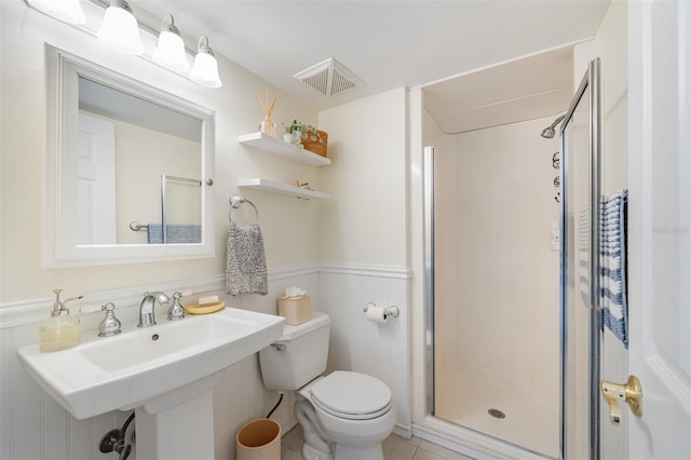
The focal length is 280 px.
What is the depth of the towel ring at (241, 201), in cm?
152.7
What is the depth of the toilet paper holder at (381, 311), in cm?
183.9
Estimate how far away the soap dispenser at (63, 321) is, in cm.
88.1
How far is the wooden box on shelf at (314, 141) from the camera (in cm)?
194.8
